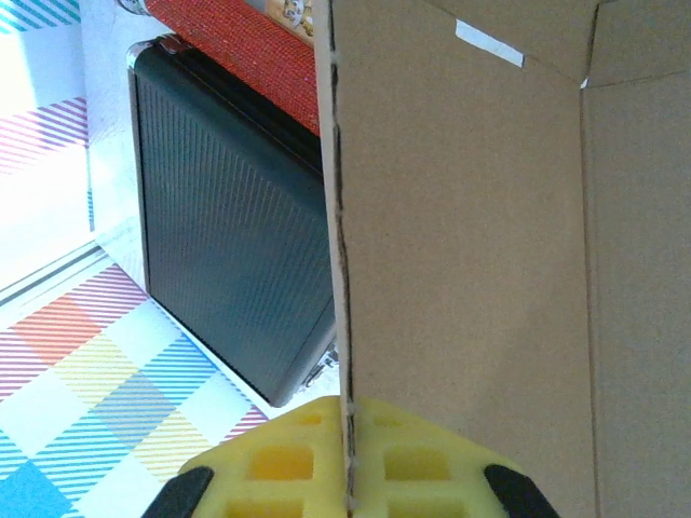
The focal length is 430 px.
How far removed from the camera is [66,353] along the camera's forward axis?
0.647m

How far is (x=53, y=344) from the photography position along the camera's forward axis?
645 millimetres

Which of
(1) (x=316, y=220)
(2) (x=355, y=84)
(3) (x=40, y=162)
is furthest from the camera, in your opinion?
(3) (x=40, y=162)

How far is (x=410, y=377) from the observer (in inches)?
5.72

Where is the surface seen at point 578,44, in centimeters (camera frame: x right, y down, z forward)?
(9.9, -9.0, 17.5)

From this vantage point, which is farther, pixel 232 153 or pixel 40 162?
pixel 40 162

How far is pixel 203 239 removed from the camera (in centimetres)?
32.5

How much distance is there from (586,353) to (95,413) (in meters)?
0.672

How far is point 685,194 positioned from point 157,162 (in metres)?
0.305

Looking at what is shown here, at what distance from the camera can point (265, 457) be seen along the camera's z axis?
71 mm

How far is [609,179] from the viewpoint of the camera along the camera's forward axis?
184 millimetres

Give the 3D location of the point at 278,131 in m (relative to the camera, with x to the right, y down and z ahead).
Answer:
(-0.036, -0.075, 0.244)

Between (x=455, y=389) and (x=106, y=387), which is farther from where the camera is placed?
(x=106, y=387)

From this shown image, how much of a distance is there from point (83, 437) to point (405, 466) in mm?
696

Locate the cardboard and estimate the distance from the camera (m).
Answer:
[465,269], 0.155 m

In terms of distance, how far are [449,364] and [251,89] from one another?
19.6 cm

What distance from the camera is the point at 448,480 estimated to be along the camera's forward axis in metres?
0.061

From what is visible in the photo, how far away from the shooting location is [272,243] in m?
0.276
